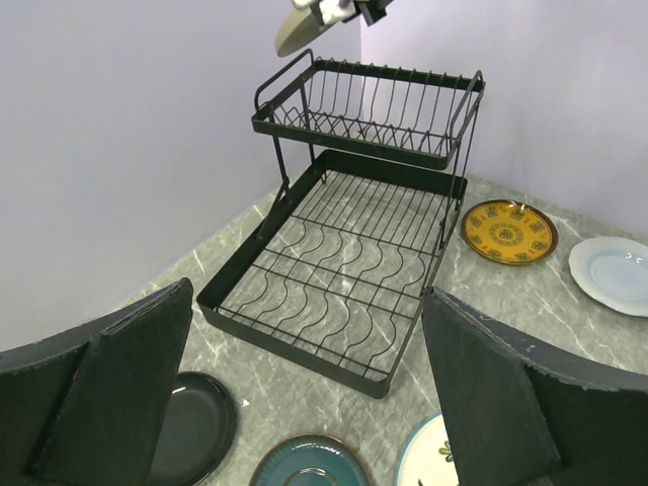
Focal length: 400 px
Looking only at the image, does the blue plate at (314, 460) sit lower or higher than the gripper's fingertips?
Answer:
lower
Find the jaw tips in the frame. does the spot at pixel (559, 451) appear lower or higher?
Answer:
lower
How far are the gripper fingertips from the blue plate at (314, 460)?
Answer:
about 38.8cm
